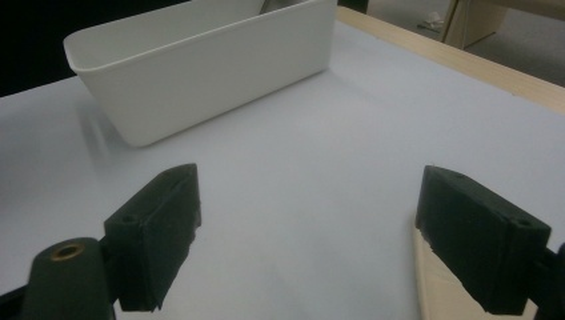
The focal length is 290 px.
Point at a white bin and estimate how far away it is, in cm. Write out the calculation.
Pixel: (200, 74)
Edges: (92, 93), (332, 29)
Size in the image = sqrt((332 - 92)**2 + (93 - 29)**2) = 248 px
Real size ~ 25.5 cm
Depth = focal length * real size / size in the image = 290 * 25.5 / 248 = 29.8 cm
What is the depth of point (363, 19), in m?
0.541
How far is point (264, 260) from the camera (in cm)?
20.8
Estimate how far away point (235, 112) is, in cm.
32.9
